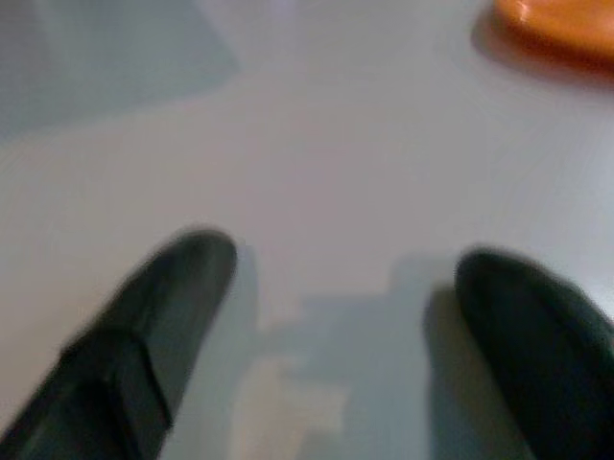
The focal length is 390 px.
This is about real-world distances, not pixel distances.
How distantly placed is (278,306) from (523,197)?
84 millimetres

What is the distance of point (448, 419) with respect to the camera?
83mm

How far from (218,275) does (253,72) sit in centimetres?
14.5

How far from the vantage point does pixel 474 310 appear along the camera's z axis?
92mm

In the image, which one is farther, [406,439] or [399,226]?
[399,226]

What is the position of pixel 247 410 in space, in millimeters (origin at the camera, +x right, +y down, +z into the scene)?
(-14, 39, 86)

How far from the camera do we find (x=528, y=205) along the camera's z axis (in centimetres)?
11.9

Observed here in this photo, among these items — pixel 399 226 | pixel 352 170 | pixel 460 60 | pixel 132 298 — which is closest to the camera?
pixel 132 298

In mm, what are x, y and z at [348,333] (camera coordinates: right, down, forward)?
(10, 24, 97)

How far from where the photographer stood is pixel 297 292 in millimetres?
105

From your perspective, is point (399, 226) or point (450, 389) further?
point (399, 226)

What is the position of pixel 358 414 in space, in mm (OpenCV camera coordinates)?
(11, 40, 86)

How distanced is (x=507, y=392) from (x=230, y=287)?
0.07 metres

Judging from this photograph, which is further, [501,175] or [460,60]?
[460,60]

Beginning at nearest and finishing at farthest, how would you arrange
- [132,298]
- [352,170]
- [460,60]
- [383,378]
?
[132,298] → [383,378] → [352,170] → [460,60]

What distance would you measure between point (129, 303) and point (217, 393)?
0.107 ft

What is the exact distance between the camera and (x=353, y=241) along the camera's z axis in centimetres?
11.7

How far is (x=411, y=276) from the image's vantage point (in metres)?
0.11

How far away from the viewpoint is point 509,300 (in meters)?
0.09

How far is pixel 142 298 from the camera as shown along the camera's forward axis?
6.9cm

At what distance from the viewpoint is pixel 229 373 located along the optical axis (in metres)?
0.09
